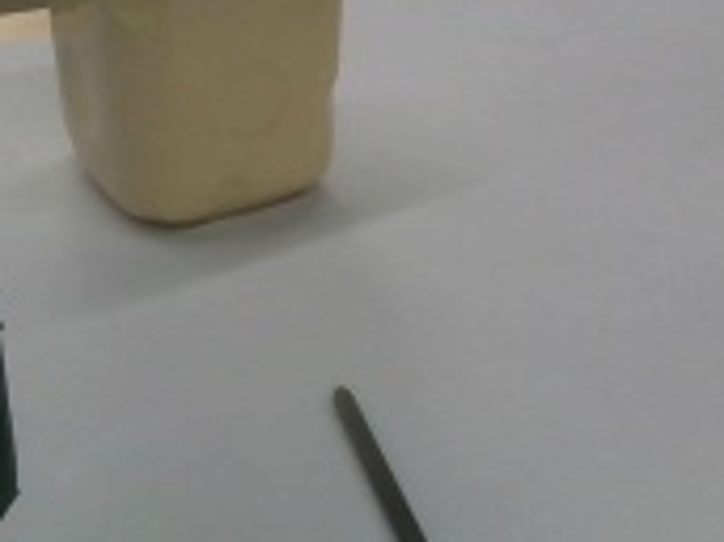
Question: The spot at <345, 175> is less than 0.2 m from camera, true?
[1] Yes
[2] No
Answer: 2

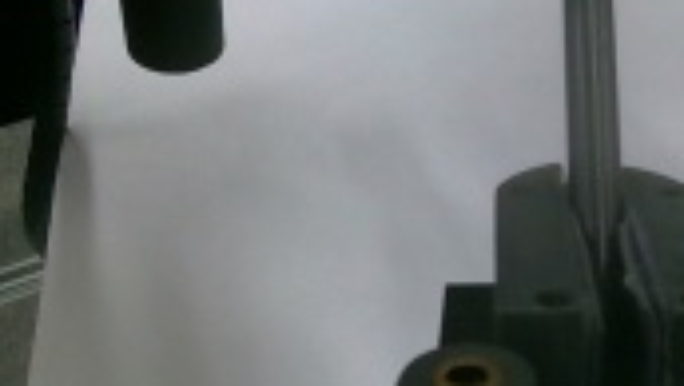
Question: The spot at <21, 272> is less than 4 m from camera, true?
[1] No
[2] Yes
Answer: 2

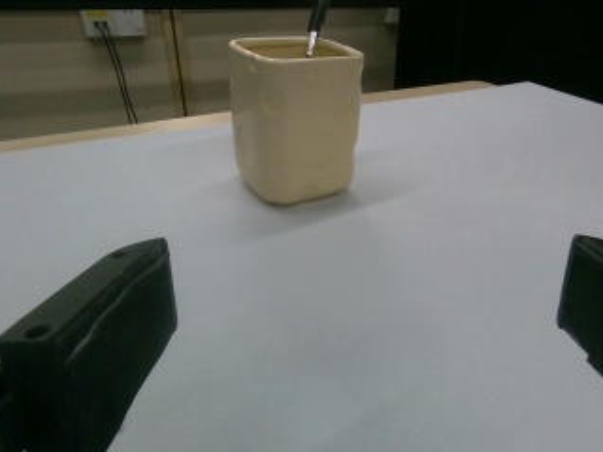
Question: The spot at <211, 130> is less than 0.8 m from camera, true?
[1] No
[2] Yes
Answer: 2

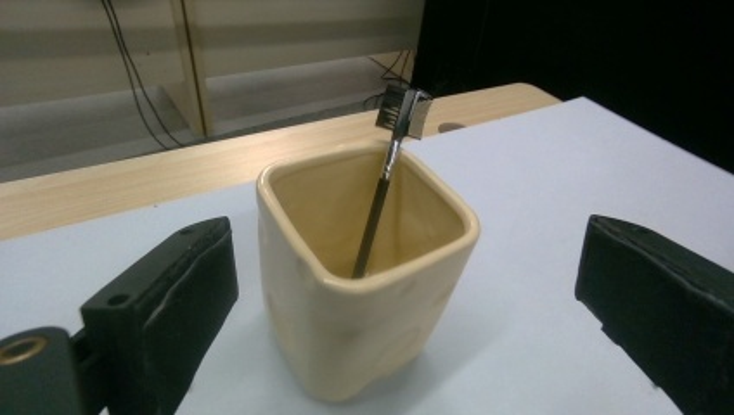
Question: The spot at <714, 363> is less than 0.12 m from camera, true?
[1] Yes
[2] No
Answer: 1

